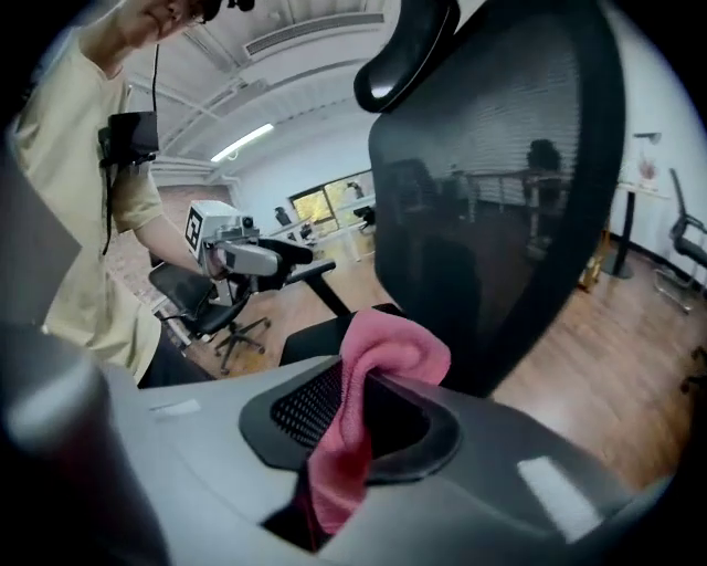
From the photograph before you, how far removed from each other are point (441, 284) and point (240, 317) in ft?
7.760

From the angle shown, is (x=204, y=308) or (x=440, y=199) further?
(x=204, y=308)

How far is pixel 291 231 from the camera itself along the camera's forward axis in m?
2.071

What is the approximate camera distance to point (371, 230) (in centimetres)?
365.0

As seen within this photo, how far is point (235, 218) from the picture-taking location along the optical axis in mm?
207

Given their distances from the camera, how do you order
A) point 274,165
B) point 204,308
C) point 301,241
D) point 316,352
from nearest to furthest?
point 316,352 → point 204,308 → point 301,241 → point 274,165

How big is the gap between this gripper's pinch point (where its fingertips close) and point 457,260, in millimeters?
178

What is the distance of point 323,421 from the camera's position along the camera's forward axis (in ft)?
0.258

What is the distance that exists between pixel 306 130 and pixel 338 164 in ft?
3.717

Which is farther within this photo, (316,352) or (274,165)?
(274,165)

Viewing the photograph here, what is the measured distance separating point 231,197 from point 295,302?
3.795m

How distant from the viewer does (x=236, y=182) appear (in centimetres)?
333.0

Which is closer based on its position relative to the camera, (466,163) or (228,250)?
(466,163)

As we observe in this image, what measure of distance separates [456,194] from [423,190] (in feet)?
0.237

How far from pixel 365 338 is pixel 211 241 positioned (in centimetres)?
21.4

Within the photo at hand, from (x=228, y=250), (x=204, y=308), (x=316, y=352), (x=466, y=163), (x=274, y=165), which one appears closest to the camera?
(x=466, y=163)

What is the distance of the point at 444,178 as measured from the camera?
0.178m

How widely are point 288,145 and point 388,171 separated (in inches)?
170.29

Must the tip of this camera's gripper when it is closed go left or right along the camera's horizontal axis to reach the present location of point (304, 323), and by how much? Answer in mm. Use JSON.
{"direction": "left", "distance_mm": 432}

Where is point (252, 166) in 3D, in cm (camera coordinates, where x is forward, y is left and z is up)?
(323.5, 245.9, 270.2)

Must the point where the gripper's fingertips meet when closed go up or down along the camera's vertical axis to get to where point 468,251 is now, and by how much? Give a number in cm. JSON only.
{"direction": "up", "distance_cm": 8.3}

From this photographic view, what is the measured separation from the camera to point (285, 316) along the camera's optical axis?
5.272 feet

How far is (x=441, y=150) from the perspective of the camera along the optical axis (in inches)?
6.61

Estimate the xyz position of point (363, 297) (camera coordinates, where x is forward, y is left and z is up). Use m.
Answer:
(1.500, -0.093, -0.185)

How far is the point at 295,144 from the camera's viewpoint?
3153 millimetres

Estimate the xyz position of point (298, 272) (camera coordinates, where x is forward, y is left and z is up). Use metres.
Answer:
(0.537, 0.182, 0.017)

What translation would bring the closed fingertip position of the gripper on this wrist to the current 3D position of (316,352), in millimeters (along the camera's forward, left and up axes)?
(392, 112, -185)
